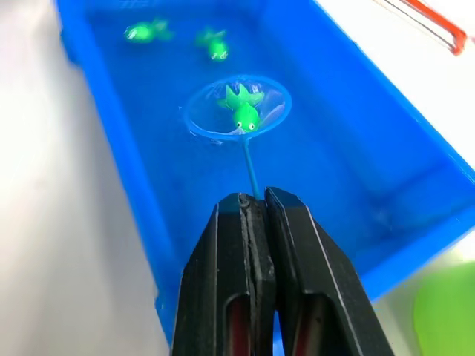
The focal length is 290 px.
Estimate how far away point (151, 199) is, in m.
0.125
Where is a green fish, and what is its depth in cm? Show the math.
Location: (142, 33)
Edges: (124, 36), (167, 28)
Apparent size = √((167 - 124)² + (36 - 28)²) = 44 px
Physical size ≈ 3.8 cm
Depth = focal length · physical size / apparent size = 290 · 3.8 / 44 = 25.0 cm
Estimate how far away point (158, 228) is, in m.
0.119
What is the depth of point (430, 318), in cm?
18.6
